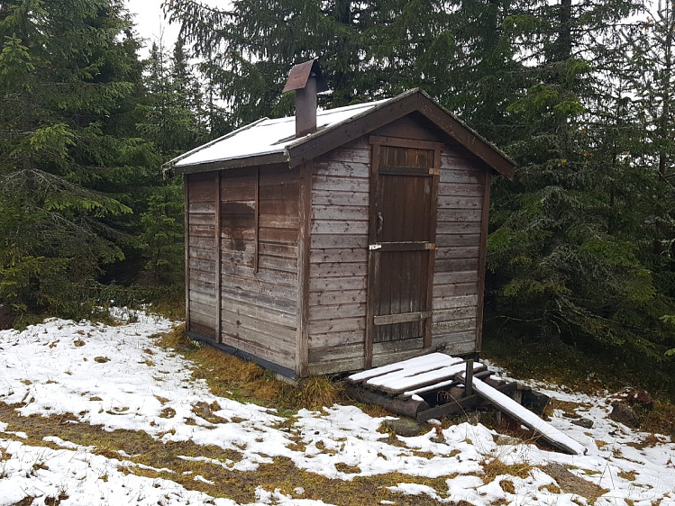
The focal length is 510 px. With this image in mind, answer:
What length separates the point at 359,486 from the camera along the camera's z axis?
15.4ft

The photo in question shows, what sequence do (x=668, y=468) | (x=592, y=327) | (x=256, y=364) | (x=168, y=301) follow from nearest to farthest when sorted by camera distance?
(x=668, y=468), (x=256, y=364), (x=592, y=327), (x=168, y=301)

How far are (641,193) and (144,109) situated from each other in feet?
38.9

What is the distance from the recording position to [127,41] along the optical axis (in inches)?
532

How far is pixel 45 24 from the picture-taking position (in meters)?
10.6

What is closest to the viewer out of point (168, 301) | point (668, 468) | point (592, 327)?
point (668, 468)

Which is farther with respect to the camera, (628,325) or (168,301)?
(168,301)

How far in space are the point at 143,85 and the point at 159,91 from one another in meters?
2.27

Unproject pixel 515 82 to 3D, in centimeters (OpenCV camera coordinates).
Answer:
(368, -355, 1084)

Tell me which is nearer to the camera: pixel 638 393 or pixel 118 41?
pixel 638 393

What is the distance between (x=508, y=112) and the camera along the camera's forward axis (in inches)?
424

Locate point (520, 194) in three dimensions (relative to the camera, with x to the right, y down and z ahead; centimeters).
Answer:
(369, -119, 1055)

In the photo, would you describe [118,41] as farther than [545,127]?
Yes

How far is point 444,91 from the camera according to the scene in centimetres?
1235

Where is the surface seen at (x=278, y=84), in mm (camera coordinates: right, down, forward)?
(-1706, -4896, 14834)

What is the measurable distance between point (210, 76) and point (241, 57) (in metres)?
1.07

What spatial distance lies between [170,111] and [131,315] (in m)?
6.78

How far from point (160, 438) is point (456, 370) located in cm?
410

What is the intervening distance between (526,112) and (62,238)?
32.1 ft

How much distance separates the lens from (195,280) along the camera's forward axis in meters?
9.90

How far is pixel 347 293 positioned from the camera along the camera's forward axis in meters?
7.40

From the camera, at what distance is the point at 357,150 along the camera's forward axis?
24.0ft

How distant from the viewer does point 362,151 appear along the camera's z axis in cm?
737
